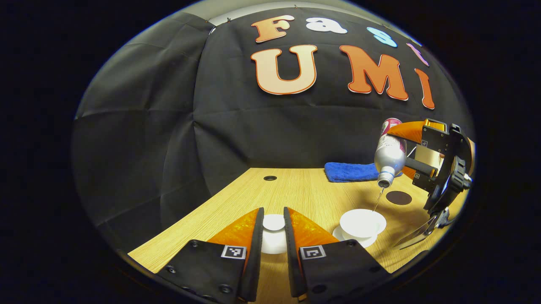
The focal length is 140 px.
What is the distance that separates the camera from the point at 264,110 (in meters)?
0.594

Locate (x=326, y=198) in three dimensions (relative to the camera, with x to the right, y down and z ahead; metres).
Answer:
(0.168, 0.149, 0.366)

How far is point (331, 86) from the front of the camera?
1.578 ft

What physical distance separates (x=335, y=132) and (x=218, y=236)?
60.5 cm

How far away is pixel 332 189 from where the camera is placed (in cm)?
41.8

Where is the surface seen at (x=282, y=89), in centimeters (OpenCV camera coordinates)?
(5.3, -33.9, 54.5)

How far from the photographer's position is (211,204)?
328mm

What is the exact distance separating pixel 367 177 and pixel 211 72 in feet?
3.008

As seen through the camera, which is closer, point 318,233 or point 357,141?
point 318,233

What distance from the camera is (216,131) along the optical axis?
634 millimetres

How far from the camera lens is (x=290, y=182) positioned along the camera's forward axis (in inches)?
20.56

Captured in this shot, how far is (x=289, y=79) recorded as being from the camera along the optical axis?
52.5cm

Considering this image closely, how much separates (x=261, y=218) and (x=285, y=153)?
0.547 metres

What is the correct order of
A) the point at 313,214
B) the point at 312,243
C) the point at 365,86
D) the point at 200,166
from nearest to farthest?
1. the point at 312,243
2. the point at 313,214
3. the point at 365,86
4. the point at 200,166

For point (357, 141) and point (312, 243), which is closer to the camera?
point (312, 243)

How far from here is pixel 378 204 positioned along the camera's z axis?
0.258 meters

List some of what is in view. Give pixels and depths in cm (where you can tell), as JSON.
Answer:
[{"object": "cup", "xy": [362, 222]}, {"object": "lid", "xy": [274, 222], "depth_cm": 11.3}]

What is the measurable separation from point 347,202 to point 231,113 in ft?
2.064
